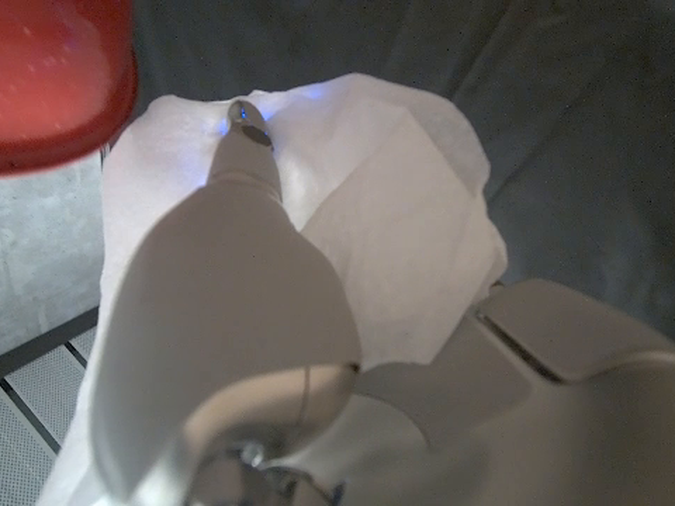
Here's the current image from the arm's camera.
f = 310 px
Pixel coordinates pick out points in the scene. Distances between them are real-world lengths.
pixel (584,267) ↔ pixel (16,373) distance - 68 in
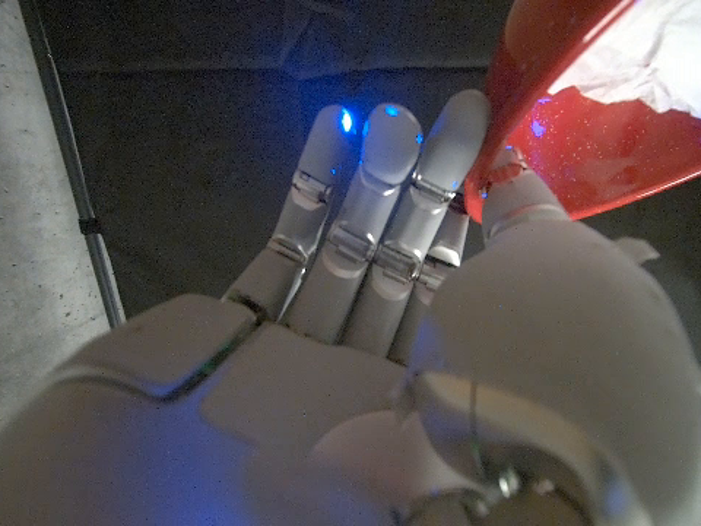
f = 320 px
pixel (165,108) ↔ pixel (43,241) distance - 12 in
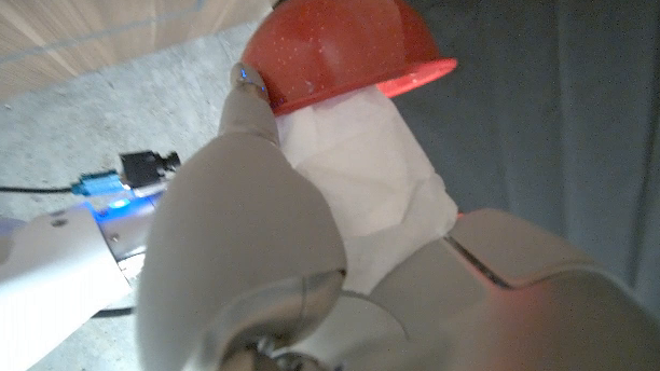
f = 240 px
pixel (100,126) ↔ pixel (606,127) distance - 40 in
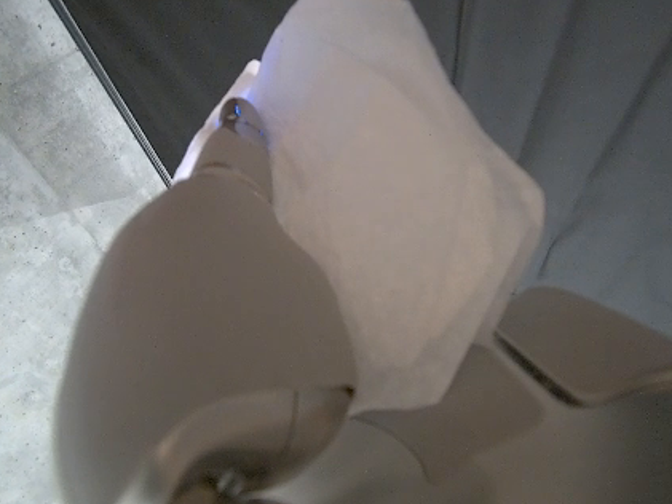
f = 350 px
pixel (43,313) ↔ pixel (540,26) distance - 44 in
